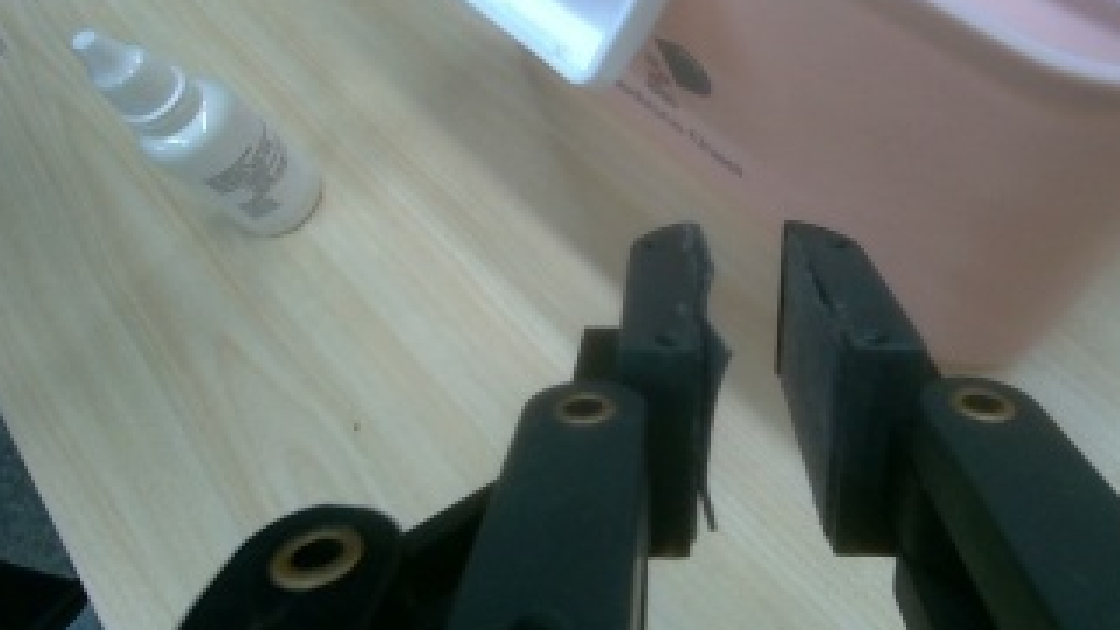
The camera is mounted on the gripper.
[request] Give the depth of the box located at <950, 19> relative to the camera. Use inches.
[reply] Somewhere near 3.7 in.
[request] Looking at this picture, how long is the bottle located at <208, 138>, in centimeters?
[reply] About 8.2 cm, I think.
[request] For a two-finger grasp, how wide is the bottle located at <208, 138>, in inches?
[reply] That'd be about 1.1 in.
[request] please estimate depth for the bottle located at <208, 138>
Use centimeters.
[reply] Somewhere near 21.9 cm.
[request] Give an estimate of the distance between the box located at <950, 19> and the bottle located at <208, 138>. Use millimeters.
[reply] Roughly 209 mm in a straight line.
